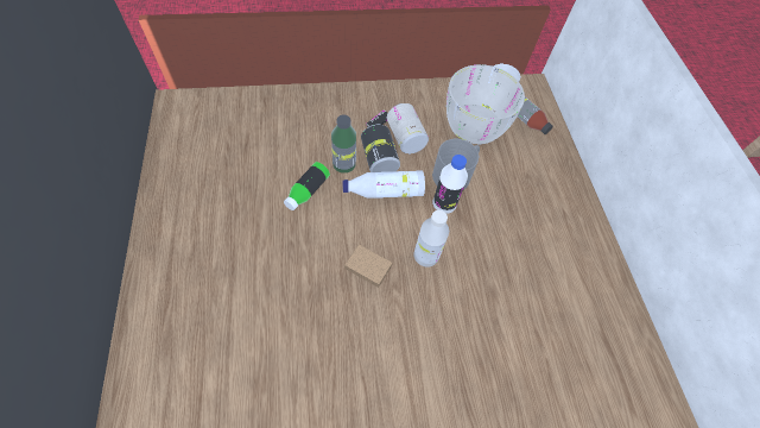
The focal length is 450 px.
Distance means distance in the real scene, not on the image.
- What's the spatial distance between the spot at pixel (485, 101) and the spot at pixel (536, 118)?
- Approximately 14cm
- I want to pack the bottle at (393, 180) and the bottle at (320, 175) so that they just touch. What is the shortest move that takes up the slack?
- Approximately 4cm
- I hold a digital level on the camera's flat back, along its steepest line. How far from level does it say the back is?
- Approximately 31°
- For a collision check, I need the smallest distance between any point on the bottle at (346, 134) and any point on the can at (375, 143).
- Approximately 2cm
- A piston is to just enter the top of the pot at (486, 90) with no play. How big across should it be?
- Approximately 18cm
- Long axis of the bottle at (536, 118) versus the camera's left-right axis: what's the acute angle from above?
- Approximately 53°
